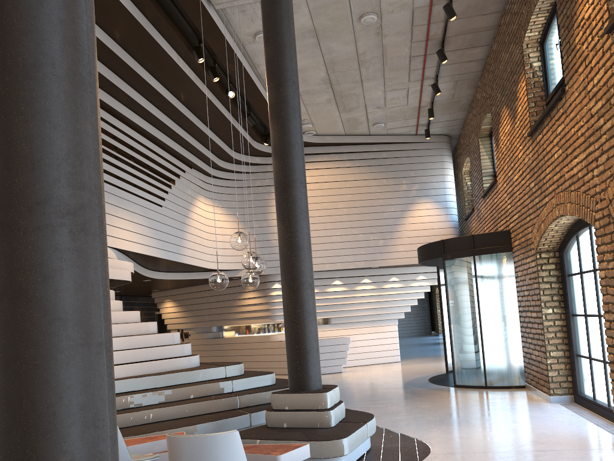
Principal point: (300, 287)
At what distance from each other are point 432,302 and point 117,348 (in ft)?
84.7

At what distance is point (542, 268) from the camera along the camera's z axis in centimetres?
778

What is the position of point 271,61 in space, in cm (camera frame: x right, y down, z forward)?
(-34, -257, 602)

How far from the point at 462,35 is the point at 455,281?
4.29 metres

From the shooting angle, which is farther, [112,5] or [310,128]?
[310,128]

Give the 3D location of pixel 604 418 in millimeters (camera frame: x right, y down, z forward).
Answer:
(3743, 1604, 6512)

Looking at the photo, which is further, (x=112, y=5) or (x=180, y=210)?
(x=180, y=210)

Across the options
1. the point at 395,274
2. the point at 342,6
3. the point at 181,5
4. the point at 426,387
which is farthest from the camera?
the point at 395,274

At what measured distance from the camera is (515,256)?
9.15m

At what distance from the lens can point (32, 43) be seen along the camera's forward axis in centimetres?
154

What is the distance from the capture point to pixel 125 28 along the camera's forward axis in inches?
294

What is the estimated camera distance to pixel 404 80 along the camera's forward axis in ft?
35.1

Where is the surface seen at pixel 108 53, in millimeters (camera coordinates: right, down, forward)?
(-2825, -3439, 7777)

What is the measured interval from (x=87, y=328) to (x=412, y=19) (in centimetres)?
856

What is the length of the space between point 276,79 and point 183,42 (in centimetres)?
322

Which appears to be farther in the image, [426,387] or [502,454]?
[426,387]

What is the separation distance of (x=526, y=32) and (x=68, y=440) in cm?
805

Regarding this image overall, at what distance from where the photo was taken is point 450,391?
9417 millimetres

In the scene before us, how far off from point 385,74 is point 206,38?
3807mm

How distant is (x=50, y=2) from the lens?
158cm

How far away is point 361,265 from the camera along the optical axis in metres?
13.9

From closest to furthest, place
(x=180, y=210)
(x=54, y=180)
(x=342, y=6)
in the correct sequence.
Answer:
1. (x=54, y=180)
2. (x=342, y=6)
3. (x=180, y=210)

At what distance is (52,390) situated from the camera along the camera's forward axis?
4.88 feet
